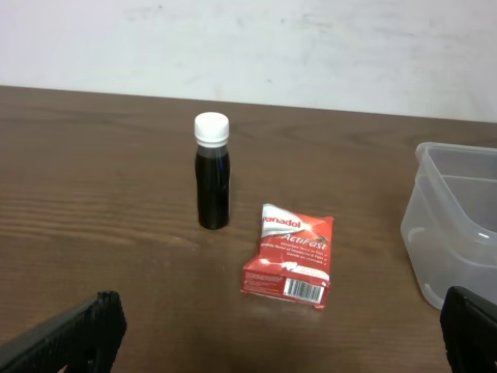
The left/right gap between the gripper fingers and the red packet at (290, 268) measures 0.5 inches to the right.
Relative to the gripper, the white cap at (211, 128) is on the left.
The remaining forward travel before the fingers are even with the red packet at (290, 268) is 5.5 inches.
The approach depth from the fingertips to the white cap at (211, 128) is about 8.2 inches.
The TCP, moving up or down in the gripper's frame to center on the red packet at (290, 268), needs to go 4.1 inches down.
